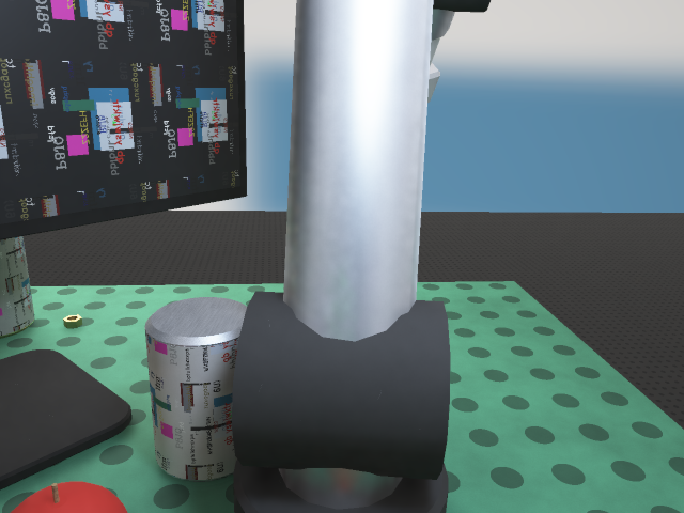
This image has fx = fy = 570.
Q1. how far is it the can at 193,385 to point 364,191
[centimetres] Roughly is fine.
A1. 17

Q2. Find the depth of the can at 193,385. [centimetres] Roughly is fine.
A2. 36

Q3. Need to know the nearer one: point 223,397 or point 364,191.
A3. point 364,191

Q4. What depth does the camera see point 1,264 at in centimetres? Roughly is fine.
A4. 56

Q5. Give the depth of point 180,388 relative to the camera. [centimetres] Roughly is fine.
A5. 36

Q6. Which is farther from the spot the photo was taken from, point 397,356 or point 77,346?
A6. point 77,346

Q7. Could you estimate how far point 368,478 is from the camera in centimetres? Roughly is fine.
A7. 32

